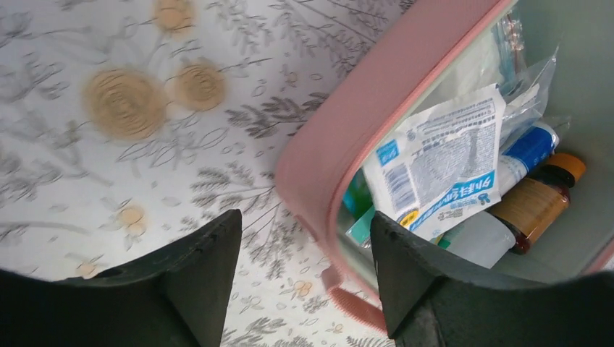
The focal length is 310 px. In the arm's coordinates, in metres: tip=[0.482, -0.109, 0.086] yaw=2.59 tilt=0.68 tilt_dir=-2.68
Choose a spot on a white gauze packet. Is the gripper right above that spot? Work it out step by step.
White gauze packet: at (429, 168)
Where the gripper would land: (263, 174)
Error right in the image ≈ 0.090 m
Error up in the image ≈ 0.010 m
Image right, in the arm's axes = (cos(yaw), sin(yaw)) = (cos(2.59), sin(2.59)) = (-0.852, 0.524)
Image up, in the arm's axes = (-sin(yaw), cos(yaw)) = (-0.524, -0.852)
Move = error right · image right + error up · image up = 0.090 · (-0.852, 0.524) + 0.010 · (-0.524, -0.852) = (-0.082, 0.039) m
Target = tip + move = (0.482, -0.109) + (-0.082, 0.039) = (0.400, -0.070) m
Distance to move = √((-0.082)² + 0.039²) = 0.091 m
Lined up (within 0.02 m)? 0.091 ≥ 0.02, so no
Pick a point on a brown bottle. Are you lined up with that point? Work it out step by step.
Brown bottle: at (531, 205)
Where the gripper would land: (263, 174)
Error right in the image ≈ 0.234 m
Error up in the image ≈ -0.044 m
Image right, in the arm's axes = (cos(yaw), sin(yaw)) = (cos(2.59), sin(2.59)) = (-0.852, 0.524)
Image up, in the arm's axes = (-sin(yaw), cos(yaw)) = (-0.524, -0.852)
Move = error right · image right + error up · image up = 0.234 · (-0.852, 0.524) + (-0.044) · (-0.524, -0.852) = (-0.176, 0.160) m
Target = tip + move = (0.482, -0.109) + (-0.176, 0.160) = (0.306, 0.051) m
Distance to move = √((-0.176)² + 0.160²) = 0.238 m
Lined up (within 0.02 m)? 0.238 ≥ 0.02, so no
